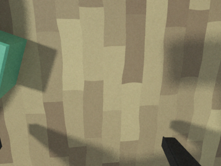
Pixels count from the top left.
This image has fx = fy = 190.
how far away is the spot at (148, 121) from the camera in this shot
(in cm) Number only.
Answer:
14.1
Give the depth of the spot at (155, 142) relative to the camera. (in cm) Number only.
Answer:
14.8
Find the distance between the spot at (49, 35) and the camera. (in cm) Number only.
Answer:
11.2
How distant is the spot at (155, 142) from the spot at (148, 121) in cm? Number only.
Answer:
2.0
